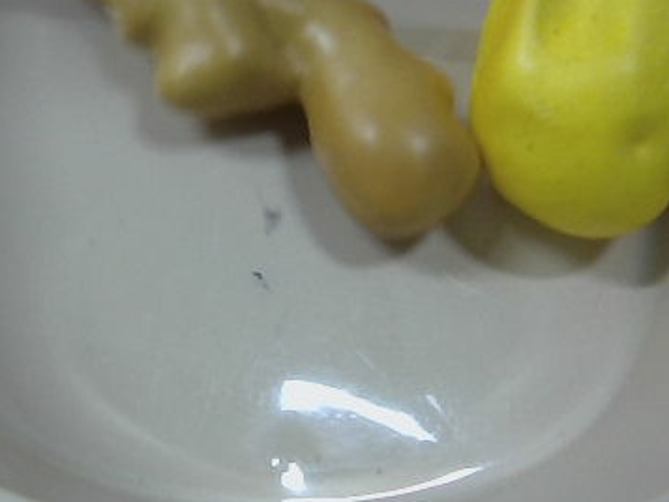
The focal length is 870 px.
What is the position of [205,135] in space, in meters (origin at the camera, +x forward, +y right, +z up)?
(0.230, -0.035, 0.031)

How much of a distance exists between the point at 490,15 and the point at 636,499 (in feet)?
0.42

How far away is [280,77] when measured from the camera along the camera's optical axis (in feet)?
0.74

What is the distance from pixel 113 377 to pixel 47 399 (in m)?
0.02

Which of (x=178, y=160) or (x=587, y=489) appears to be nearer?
(x=587, y=489)

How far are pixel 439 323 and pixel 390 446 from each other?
35mm

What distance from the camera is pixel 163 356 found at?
209 millimetres

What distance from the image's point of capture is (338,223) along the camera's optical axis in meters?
0.23

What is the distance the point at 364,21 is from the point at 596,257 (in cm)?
8.8

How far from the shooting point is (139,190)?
0.22 m

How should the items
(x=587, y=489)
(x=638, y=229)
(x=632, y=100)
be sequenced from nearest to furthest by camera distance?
(x=587, y=489)
(x=632, y=100)
(x=638, y=229)

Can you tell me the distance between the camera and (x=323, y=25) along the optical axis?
8.93 inches

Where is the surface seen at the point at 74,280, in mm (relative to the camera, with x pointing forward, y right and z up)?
(212, -64, -7)

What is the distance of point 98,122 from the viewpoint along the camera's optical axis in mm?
227

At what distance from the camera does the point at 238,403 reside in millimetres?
207

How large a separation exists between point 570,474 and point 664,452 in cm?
2.0

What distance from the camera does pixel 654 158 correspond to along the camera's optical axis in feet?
0.72

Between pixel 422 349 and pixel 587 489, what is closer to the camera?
pixel 587 489

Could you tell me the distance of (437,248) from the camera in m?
0.23

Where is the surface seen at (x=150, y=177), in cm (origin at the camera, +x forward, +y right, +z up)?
(22.5, -4.8, 1.9)

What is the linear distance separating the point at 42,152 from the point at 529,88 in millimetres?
125

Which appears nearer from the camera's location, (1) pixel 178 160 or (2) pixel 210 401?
(2) pixel 210 401

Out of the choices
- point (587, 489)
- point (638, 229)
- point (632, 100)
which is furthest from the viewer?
point (638, 229)
